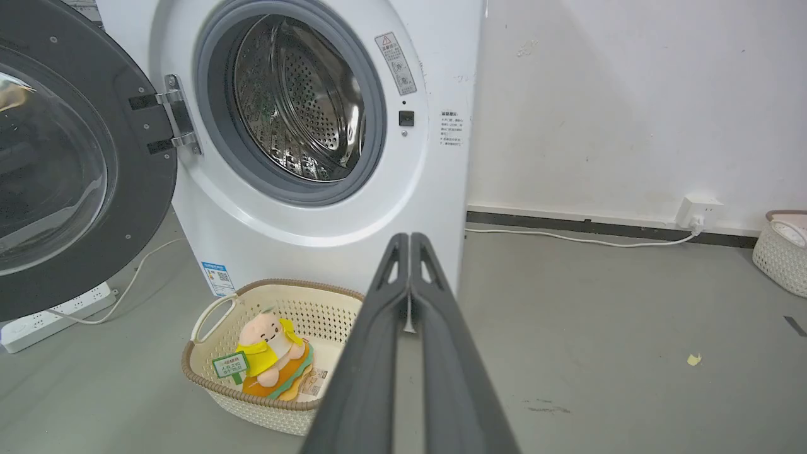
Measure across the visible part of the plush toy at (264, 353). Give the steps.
Physical size ≈ 13.2 cm
Opposite edges: (238, 341), (303, 372)
Size in the image = √((303 − 238)² + (372 − 341)²) = 72 px
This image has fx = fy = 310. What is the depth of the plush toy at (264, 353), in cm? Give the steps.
Depth = focal length × physical size ÷ size in the image = 310 × 13.2 ÷ 72 = 56.8 cm
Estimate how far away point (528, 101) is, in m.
0.86
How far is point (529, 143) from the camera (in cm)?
91.4
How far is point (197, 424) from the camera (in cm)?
54.0
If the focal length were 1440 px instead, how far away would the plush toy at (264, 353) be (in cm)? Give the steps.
Depth = focal length × physical size ÷ size in the image = 1440 × 13.2 ÷ 72 = 264.0 cm
